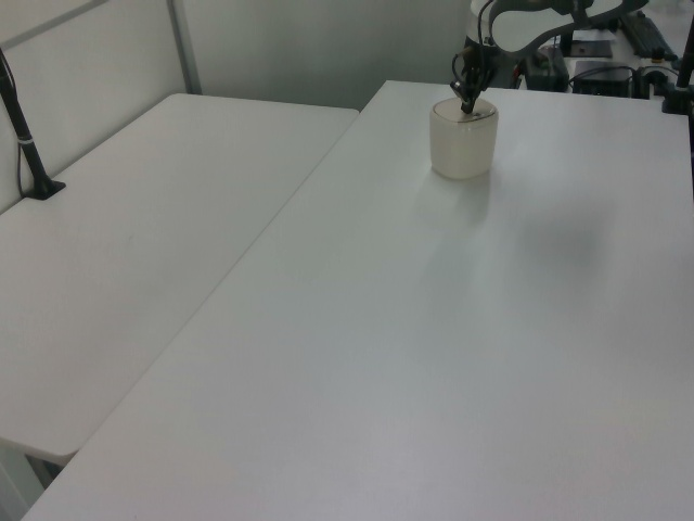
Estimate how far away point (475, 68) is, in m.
1.261
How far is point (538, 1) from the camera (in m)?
1.023
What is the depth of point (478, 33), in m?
1.198
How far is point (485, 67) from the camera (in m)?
1.254
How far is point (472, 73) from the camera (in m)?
1.273
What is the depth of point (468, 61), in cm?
125.9
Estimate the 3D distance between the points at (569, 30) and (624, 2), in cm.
8.8
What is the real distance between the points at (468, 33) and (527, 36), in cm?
19.2
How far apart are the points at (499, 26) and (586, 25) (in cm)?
13.5
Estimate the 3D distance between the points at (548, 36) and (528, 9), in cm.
5.2
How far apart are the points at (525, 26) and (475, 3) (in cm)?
17.3
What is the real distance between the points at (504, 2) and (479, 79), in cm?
24.3
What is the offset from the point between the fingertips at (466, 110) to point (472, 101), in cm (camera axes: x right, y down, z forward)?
0.5, -1.0, -3.4
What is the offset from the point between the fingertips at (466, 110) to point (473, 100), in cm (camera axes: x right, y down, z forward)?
0.7, -1.2, -3.4
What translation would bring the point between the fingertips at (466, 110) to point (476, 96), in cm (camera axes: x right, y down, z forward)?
1.3, -2.0, -3.8
